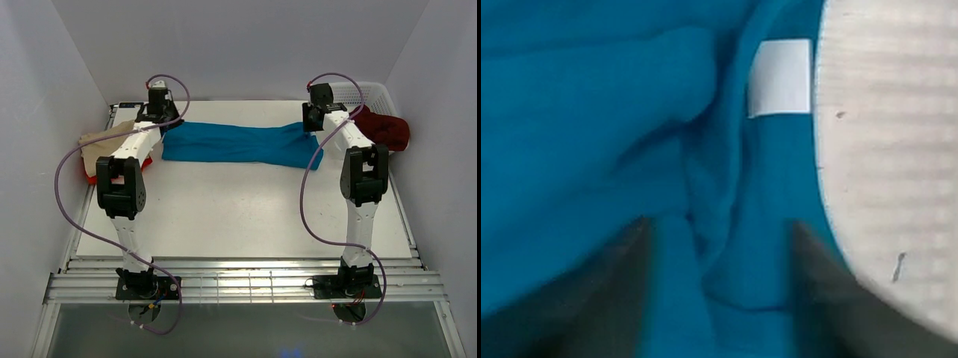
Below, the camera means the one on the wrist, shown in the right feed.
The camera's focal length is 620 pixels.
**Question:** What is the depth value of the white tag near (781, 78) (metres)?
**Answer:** Approximately 0.213 m.

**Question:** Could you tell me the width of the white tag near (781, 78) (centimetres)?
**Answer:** Looks like 2.1 cm.

